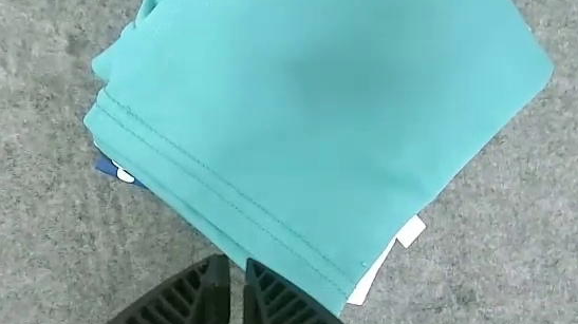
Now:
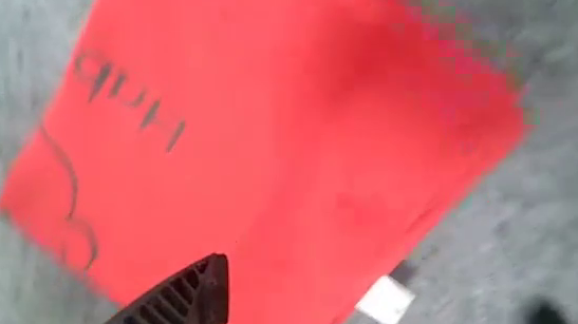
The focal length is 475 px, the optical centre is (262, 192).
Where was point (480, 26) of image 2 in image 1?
out of view
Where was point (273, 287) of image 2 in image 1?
out of view
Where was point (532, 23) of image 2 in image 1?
out of view
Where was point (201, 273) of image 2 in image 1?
on the gripper
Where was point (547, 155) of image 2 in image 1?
out of view
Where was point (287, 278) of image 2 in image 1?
out of view
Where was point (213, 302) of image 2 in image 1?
on the gripper
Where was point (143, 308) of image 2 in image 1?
on the gripper
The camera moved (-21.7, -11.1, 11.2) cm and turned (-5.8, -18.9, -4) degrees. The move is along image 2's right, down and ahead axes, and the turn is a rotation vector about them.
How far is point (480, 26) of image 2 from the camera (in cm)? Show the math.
Same point in image 1: out of view, so can't triangulate
Depth by eye ≈ 16.4 cm
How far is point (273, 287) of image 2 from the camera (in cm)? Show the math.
Same point in image 1: out of view, so can't triangulate
Depth by eye ≈ 19.7 cm
